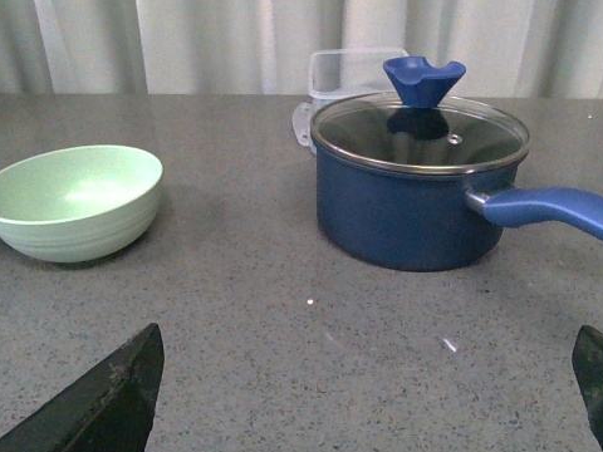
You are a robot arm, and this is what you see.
Prompt: can u tell if the green bowl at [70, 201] is left or right of gripper
A: left
B: right
Response: A

